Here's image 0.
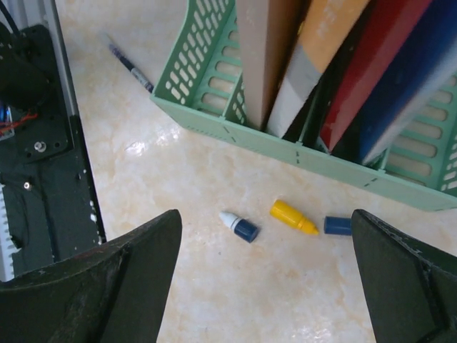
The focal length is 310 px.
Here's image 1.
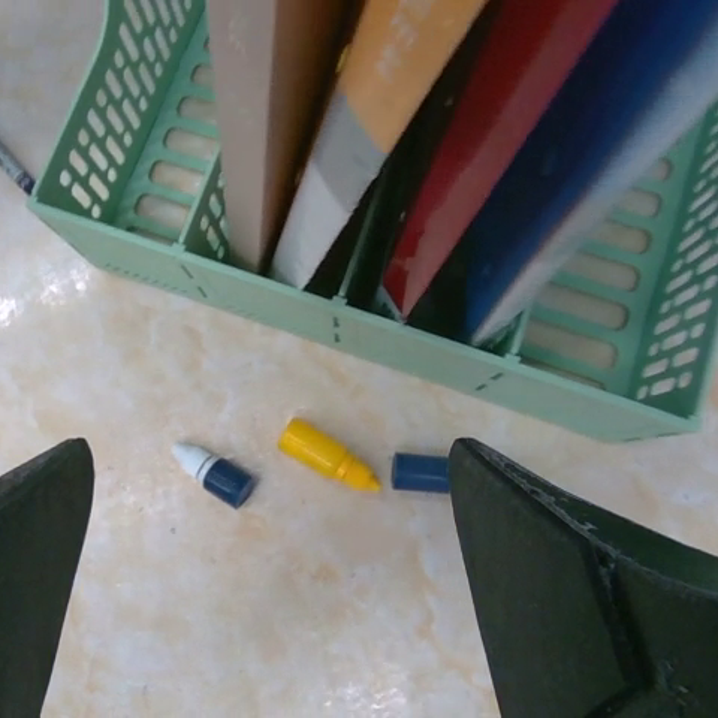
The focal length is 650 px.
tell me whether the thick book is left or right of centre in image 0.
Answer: Right.
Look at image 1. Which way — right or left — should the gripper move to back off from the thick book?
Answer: Left.
